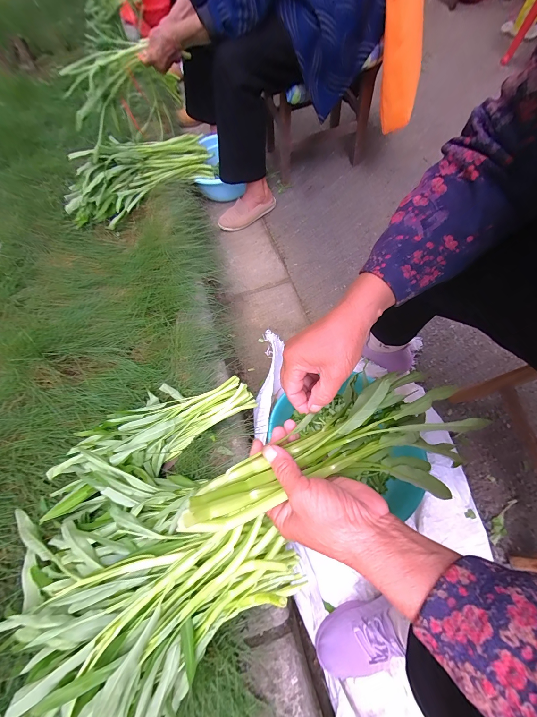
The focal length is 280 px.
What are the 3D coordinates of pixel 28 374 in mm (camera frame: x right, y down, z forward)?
(-566, 38, 650)

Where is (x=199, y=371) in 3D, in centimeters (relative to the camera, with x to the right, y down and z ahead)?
(-15.0, 2.7, 60.0)

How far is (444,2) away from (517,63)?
0.72 meters

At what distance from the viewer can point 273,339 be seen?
676 mm

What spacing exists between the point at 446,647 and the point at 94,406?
71.6 cm

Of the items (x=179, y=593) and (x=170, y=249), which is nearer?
(x=179, y=593)

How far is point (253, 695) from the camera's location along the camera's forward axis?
388mm

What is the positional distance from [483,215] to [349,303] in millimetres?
142

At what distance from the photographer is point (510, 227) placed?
270 mm

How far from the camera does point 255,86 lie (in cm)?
74.8

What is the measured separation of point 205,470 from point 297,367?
0.34 meters

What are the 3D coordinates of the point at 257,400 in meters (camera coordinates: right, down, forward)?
(-0.024, 0.093, 0.612)

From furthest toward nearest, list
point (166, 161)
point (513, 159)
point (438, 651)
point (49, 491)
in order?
point (166, 161) > point (49, 491) > point (513, 159) > point (438, 651)

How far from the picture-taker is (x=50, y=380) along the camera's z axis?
0.67 m

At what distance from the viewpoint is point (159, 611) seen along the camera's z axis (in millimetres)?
366

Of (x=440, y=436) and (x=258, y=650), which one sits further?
(x=440, y=436)

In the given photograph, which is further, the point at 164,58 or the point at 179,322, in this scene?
the point at 164,58

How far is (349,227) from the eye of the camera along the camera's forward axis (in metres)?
0.95

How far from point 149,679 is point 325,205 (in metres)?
1.24

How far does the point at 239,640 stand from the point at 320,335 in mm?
478

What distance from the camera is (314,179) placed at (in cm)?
107.9

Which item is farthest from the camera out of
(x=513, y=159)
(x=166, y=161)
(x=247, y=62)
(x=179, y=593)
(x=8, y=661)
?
(x=166, y=161)

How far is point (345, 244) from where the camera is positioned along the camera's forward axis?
0.92 m
